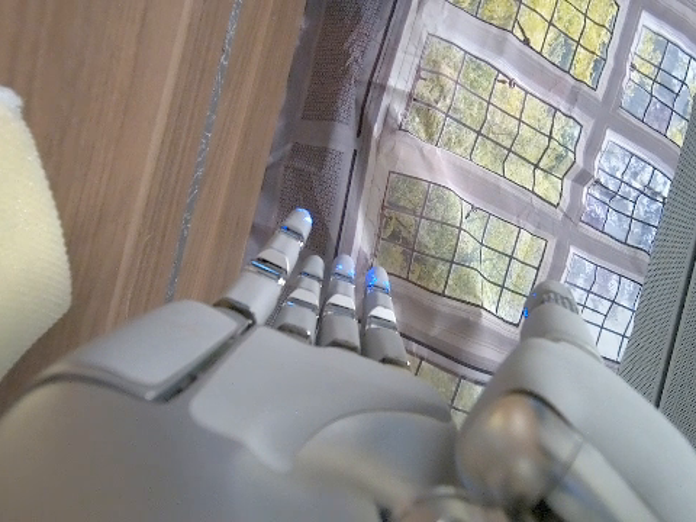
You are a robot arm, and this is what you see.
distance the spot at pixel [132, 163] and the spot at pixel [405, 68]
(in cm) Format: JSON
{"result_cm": 46.1}

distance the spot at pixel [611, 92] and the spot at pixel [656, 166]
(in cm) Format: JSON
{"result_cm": 17.9}

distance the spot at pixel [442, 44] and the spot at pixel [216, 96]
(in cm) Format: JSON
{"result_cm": 40.8}

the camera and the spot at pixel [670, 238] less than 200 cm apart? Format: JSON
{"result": true}

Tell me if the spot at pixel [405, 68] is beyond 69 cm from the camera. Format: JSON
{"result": false}

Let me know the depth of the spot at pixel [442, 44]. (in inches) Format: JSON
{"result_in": 21.4}

